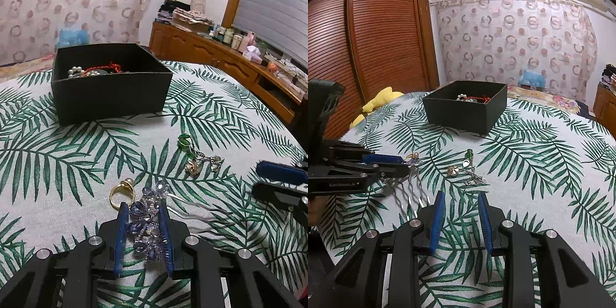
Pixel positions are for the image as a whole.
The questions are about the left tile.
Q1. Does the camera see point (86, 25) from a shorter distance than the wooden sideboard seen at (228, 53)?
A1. No.

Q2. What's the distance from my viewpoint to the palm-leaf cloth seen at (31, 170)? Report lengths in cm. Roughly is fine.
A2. ~13 centimeters.

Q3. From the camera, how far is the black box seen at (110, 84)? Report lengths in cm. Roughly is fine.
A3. ~16 centimeters.

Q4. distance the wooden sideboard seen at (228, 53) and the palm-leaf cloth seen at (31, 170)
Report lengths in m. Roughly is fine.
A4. ~1.48 meters.

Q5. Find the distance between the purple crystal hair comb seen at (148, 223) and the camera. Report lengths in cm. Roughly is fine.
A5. ~12 centimeters.

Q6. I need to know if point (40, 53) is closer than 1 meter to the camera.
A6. No.

